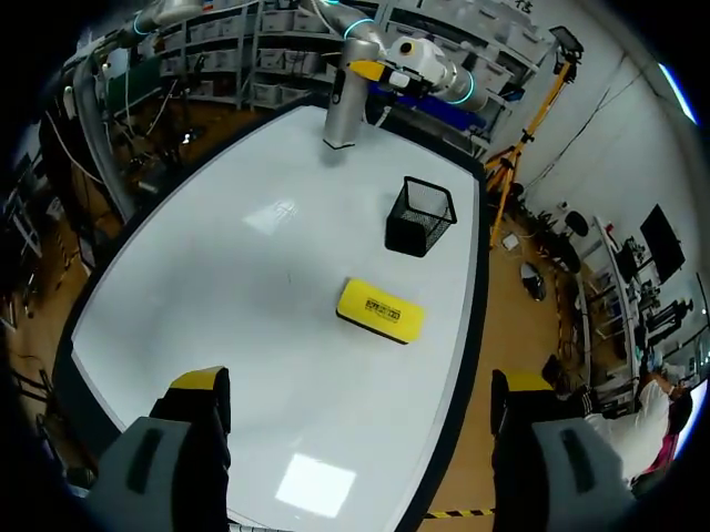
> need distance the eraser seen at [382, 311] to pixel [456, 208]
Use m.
0.328m
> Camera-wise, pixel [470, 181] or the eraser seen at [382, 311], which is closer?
the eraser seen at [382, 311]
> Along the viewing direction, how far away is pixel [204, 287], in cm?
27.1cm
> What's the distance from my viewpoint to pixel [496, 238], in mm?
1743mm
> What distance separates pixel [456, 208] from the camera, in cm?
48.1cm
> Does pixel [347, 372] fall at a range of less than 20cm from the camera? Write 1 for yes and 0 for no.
0
